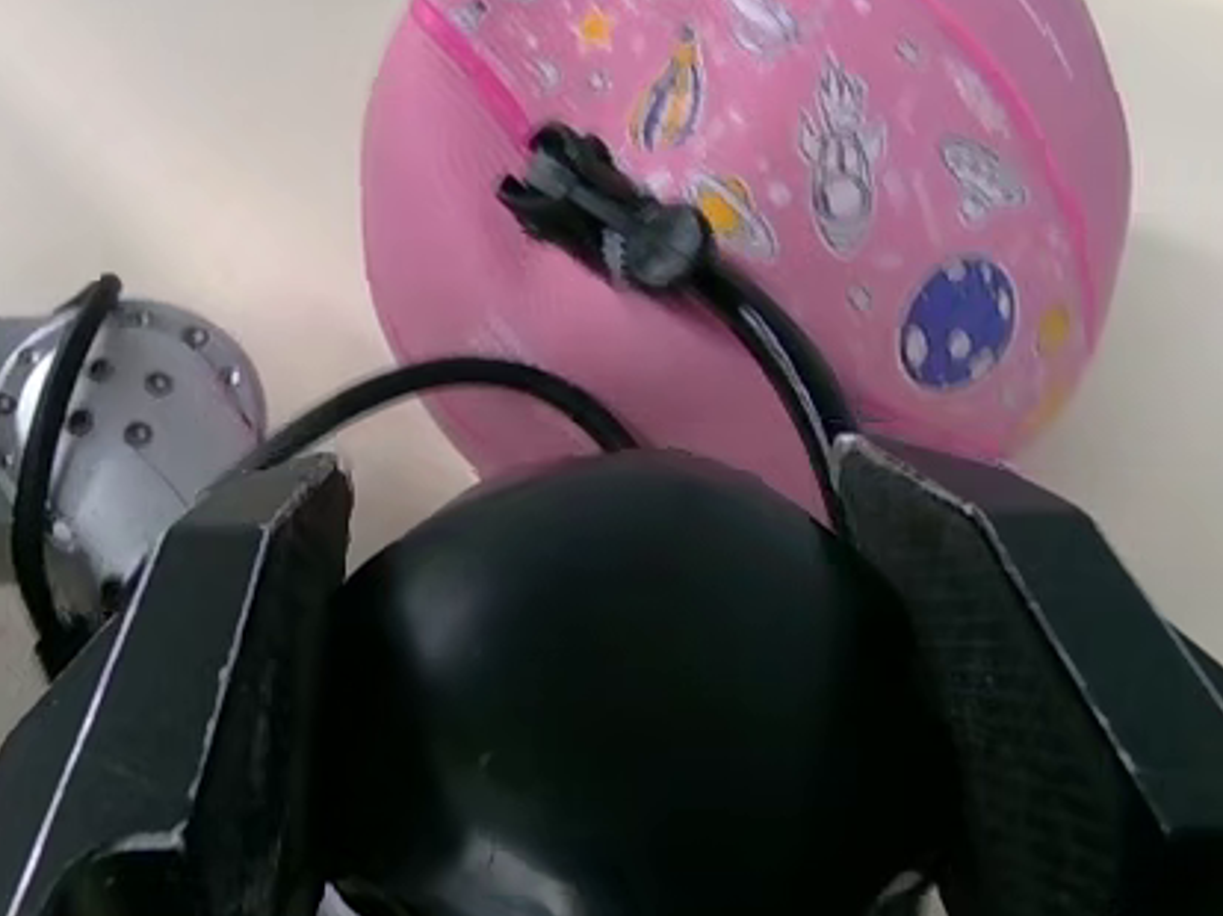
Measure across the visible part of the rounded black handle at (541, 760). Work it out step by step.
Actual size ≈ 4.1 cm
Opposite edges: (325, 776), (932, 732)
Apparent size = sqrt((932 - 325)^2 + (776 - 732)^2) = 609 px
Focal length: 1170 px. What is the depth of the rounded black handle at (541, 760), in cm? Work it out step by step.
Depth = focal length * actual size / apparent size = 1170 * 4.1 / 609 = 7.9 cm
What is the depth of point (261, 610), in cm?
7.1
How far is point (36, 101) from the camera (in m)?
0.523
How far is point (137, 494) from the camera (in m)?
0.222
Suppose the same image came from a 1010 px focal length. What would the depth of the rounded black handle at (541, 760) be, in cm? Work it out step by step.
Depth = focal length * actual size / apparent size = 1010 * 4.1 / 609 = 6.8 cm
